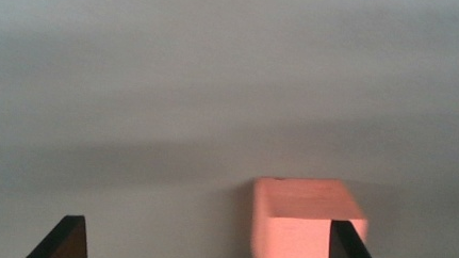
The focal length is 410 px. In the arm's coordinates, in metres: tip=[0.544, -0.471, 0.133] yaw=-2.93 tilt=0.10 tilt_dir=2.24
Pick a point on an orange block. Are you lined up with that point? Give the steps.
Orange block: pixel (300, 253)
Going straight down, the gripper lands at: (212, 139)
Gap right in the picture ≈ 0.055 m
Gap up in the picture ≈ -0.059 m
Picture right, in the arm's axes = (cos(yaw), sin(yaw)) = (cos(-2.93), sin(-2.93)) = (-0.978, -0.210)
Picture up, in the arm's axes = (-sin(yaw), cos(yaw)) = (0.210, -0.978)
Move = gap right × picture right + gap up × picture up = 0.055 × (-0.978, -0.210) + (-0.059) × (0.210, -0.978) = (-0.066, 0.046) m
Target = tip + move = (0.544, -0.471) + (-0.066, 0.046) = (0.478, -0.425) m
Distance to move = √((-0.066)² + 0.046²) = 0.080 m
Lined up (within 0.02 m)? 0.080 ≥ 0.02, so no
